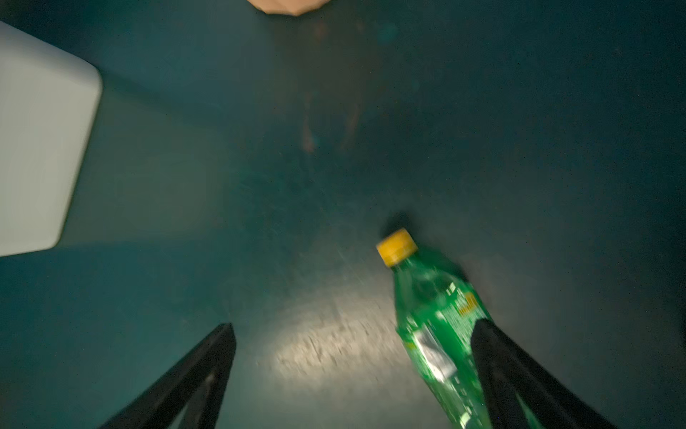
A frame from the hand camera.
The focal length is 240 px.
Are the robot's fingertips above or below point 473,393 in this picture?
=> above
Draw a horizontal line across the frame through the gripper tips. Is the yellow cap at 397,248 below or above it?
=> above
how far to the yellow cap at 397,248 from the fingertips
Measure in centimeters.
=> 11.0 cm
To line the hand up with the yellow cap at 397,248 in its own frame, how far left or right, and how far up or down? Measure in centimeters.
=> right by 4.5 cm, then down by 3.2 cm
